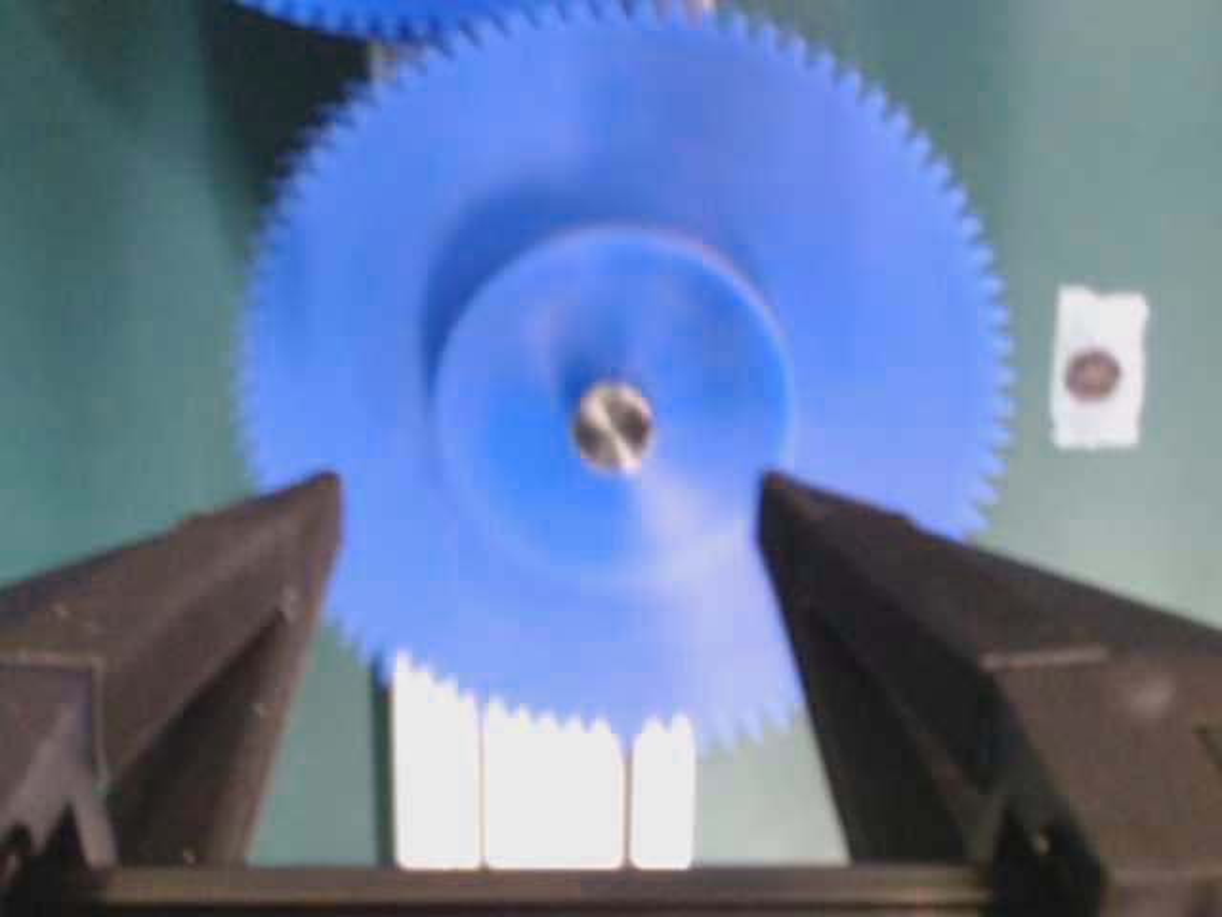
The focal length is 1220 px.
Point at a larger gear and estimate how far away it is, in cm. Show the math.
Pixel: (659, 209)
Endpoints: (251, 312), (1001, 423)
Size in the image = √((1001 - 251)² + (423 - 312)²) = 758 px
Real size ≈ 12.4 cm
Distance = focal length · real size / size in the image = 1220 · 12.4 / 758 = 20.0 cm
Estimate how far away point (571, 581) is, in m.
0.199
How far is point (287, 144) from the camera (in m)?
0.246
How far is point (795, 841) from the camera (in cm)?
27.7
